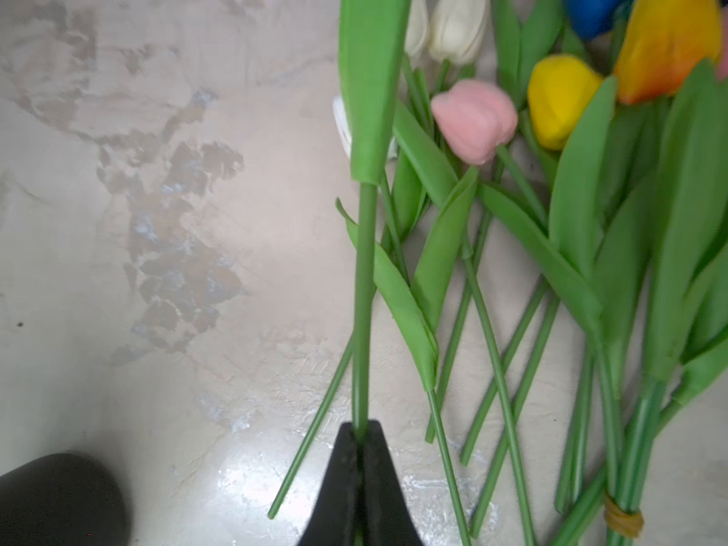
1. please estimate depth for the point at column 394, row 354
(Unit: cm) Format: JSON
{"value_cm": 19.4}
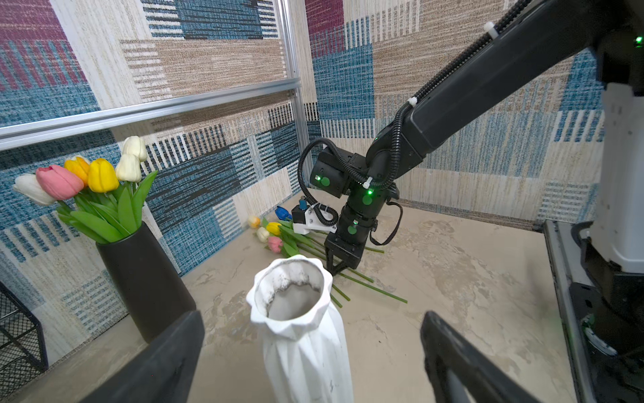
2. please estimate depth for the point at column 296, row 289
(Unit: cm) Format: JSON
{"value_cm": 21.7}
